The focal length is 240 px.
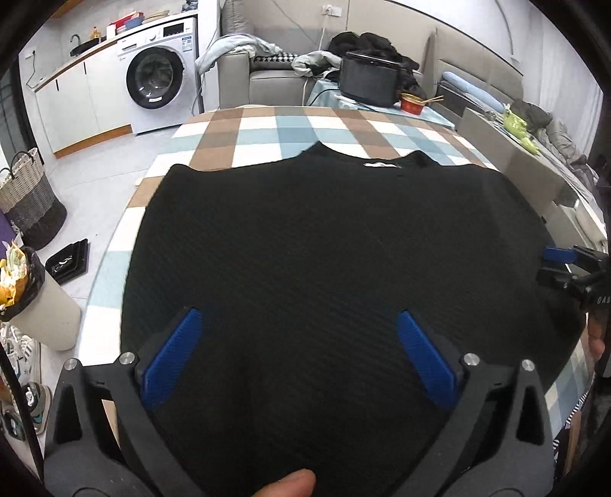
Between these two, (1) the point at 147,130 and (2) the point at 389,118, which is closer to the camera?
(2) the point at 389,118

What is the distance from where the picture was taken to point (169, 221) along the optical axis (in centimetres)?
19.6

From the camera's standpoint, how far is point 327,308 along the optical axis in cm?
16.1

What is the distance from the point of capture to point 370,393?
0.404 feet

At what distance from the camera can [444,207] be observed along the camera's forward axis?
246 mm

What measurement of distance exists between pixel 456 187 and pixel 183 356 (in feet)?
1.180

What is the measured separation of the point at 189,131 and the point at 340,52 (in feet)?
6.034

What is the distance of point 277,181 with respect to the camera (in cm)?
24.8

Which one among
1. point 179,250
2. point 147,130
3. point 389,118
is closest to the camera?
point 179,250

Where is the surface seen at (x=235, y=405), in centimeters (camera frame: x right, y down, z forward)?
(-3.8, 9.8, 11.4)

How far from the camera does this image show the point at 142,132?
1.570 meters

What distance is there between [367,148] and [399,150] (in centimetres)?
6.7

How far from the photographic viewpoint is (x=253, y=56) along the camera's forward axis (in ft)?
3.882

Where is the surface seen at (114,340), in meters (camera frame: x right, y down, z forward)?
(-0.159, 0.085, 0.146)

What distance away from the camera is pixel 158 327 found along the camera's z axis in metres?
0.133

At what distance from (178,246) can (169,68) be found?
1.861 meters

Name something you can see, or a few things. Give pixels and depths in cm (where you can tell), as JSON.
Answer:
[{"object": "black tray", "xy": [69, 260]}, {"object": "washing machine", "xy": [160, 80], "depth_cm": 126.7}, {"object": "white label", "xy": [381, 164], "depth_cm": 31.4}, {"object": "red bowl", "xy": [412, 103], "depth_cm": 84.5}, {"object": "sofa", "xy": [267, 77], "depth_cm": 124.1}, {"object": "checked tablecloth", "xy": [267, 126], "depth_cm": 38.9}]

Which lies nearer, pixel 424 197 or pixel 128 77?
pixel 424 197
